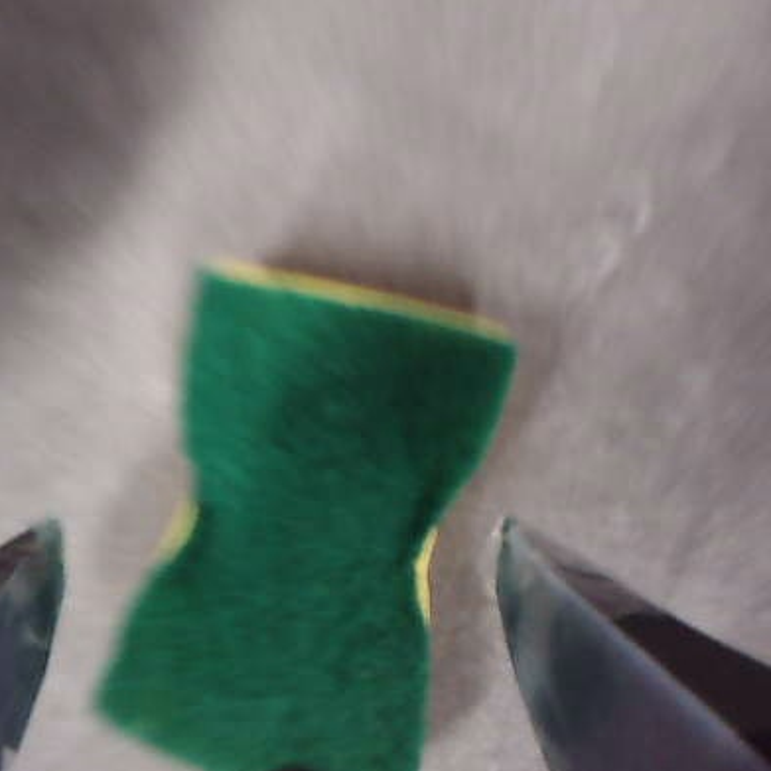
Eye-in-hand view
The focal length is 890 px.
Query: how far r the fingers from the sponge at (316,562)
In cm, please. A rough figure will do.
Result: 4 cm
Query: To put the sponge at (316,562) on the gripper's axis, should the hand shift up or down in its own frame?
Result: down
